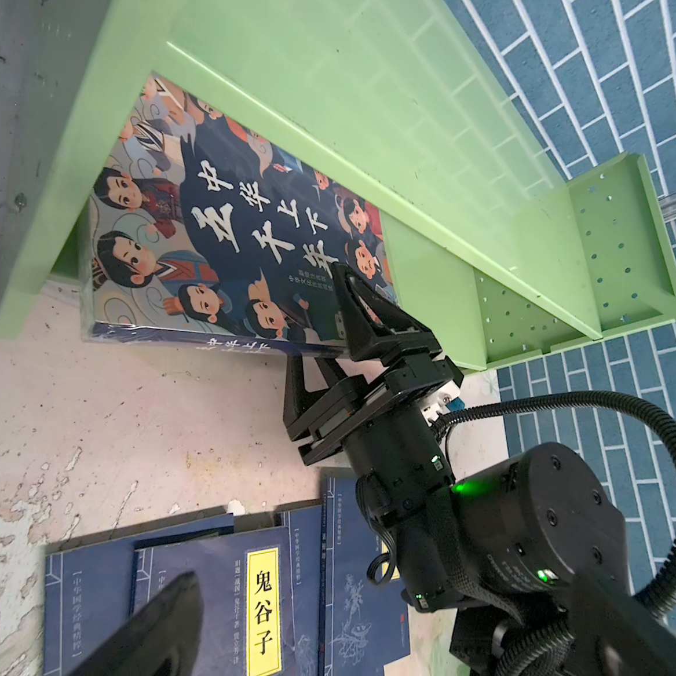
tool tip to the cover near 220,228, distance please
[mm] No need to be exact. Spell it out.
Answer: Two hundred twenty-one millimetres
Which way, and how far, should the hand shift sideways to be centered on the yellow label near 262,561, in mm? No need to be exact. Spell it out.
Answer: One hundred seven millimetres left
Tell me the distance between the camera and the yellow label near 262,561. [mm] No need to be exact. Spell it out.
Answer: Three hundred fifty-four millimetres
How much do the fingers need to go left or right to get in line with the navy book near 88,576, in mm? No need to be exact. Spell it out.
Answer: Two hundred three millimetres left
Approach-axis distance from fingertips to the navy book near 88,576, please. [mm] No need to be exact. Spell it out.
Answer: One hundred twenty-one millimetres
